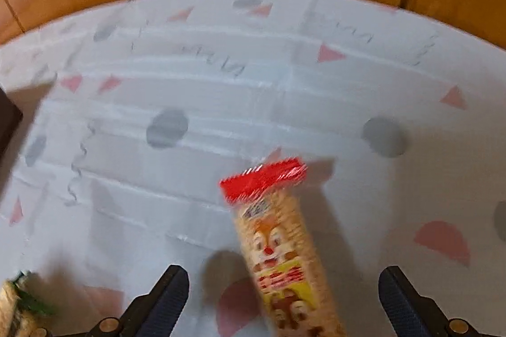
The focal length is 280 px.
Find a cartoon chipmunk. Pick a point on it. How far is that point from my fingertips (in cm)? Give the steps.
Where the fingertips would meet: at (285, 268), depth ~ 12.9 cm
Cartoon chipmunk: at (271, 248), depth ~ 11.2 cm
Ahead = object depth - fingertip depth = 11.2 - 12.9 = -1.7 cm
Right of the fingertips ~ -0.6 cm
Down from the fingertips ~ -1.4 cm
Distance = sqrt(ahead**2 + right**2 + down**2) = sqrt((-1.7)**2 + (-0.6)**2 + (-1.4)**2) = 2.3 cm
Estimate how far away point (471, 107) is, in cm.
17.6
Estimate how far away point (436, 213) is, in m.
0.141
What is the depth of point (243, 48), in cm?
19.9
